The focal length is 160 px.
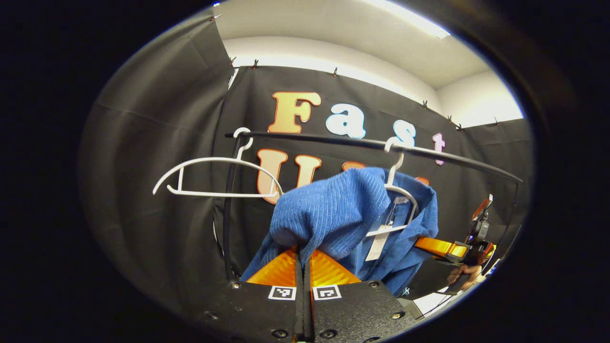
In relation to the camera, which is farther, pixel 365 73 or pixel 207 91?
pixel 365 73

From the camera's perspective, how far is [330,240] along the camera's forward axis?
0.127 m

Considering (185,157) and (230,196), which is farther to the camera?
(185,157)

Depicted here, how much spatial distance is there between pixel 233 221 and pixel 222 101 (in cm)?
78.2

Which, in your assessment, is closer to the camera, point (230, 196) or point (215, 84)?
point (230, 196)

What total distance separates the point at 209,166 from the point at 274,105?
0.496 metres

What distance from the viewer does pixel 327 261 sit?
10.1 cm

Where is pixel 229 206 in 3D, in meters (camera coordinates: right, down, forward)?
(-0.185, 0.085, 0.332)

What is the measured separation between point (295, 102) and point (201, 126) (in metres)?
0.508

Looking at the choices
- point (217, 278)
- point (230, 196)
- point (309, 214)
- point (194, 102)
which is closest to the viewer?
point (309, 214)

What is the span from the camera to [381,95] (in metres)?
0.791

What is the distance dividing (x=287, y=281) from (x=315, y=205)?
73 mm

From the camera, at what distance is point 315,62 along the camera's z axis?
0.767 m

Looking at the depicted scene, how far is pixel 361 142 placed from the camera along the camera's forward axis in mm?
244

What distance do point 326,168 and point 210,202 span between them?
0.621 meters

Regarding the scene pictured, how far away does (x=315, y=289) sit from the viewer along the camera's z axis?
0.061 m

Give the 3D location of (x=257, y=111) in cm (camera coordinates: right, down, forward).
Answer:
(-25.9, -38.4, 72.5)

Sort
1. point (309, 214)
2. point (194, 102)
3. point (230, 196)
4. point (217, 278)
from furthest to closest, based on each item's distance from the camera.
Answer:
1. point (217, 278)
2. point (194, 102)
3. point (230, 196)
4. point (309, 214)

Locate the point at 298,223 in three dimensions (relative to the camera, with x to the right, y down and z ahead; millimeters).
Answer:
(-7, 45, 120)

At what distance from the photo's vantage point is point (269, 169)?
70.7 cm

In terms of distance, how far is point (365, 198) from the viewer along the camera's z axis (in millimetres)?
130

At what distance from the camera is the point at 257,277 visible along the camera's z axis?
0.074 m

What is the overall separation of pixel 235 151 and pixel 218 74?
2.424ft
